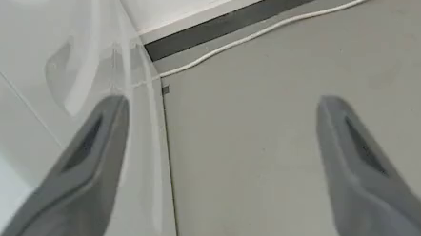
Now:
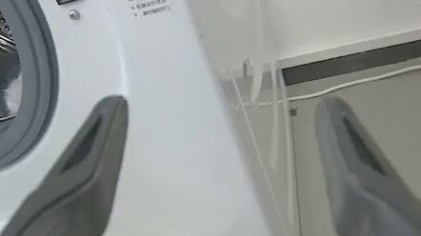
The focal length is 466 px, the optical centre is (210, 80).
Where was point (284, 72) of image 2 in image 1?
[147, 48]
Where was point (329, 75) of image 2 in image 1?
[198, 43]
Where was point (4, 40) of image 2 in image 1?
out of view
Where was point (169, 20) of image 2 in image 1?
out of view
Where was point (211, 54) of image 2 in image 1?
out of view
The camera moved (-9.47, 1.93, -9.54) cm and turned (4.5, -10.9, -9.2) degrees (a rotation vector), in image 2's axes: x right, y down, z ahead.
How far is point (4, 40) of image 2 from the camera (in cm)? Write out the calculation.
Same point in image 1: out of view, so can't triangulate
Depth by eye ≈ 67.5 cm
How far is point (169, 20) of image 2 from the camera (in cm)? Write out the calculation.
Same point in image 1: out of view, so can't triangulate
Depth by eye ≈ 35.5 cm
